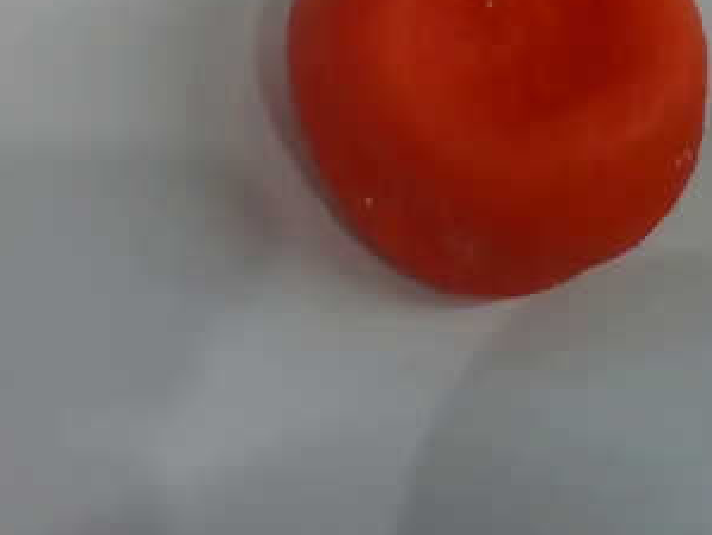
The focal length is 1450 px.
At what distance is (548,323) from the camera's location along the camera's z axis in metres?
0.30

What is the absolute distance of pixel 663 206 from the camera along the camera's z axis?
271 millimetres

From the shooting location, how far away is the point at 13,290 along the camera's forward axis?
0.27 meters

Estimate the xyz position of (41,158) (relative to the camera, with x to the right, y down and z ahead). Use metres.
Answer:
(-0.061, -0.021, 0.284)

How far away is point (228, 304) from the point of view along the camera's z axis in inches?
11.13

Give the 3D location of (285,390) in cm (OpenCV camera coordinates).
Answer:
(-1.3, 2.3, 27.9)

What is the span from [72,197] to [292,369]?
2.13 inches

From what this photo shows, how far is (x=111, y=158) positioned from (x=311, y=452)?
7.0 centimetres

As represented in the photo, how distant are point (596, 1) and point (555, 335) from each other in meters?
0.07

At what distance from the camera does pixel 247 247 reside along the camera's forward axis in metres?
0.29

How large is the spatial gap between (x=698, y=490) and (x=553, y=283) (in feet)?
0.17

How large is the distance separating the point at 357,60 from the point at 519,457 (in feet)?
0.28

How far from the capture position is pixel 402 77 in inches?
10.13

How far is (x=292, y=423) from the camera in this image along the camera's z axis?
0.28m

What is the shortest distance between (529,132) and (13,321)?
10.1 cm

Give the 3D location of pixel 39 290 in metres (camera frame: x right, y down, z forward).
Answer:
(-0.059, 0.004, 0.274)

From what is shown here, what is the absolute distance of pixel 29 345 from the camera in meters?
0.27

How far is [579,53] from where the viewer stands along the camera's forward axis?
26.4 cm
